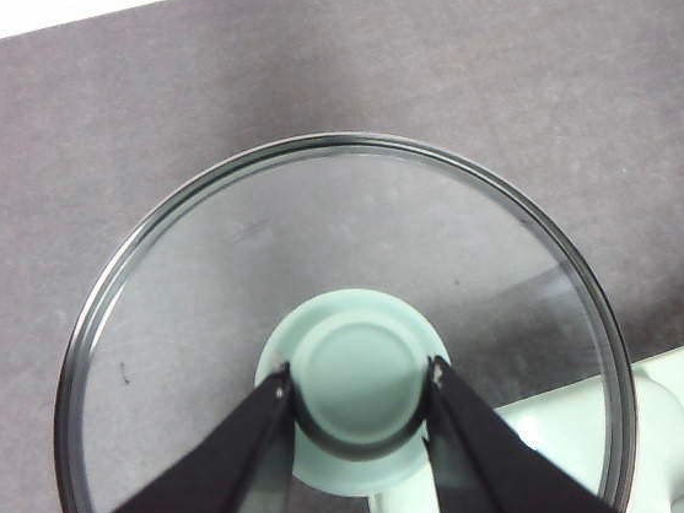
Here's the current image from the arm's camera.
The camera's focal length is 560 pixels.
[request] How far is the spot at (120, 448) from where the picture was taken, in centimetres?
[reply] Looks like 36.0 centimetres.
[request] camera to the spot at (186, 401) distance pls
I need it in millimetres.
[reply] Around 368 millimetres.
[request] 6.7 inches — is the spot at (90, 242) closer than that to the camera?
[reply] No
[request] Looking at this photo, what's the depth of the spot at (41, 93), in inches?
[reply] Its depth is about 17.0 inches.
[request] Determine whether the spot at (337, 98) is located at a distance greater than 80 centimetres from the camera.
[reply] No
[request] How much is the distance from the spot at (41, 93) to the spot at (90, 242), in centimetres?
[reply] They're about 13.0 centimetres apart.
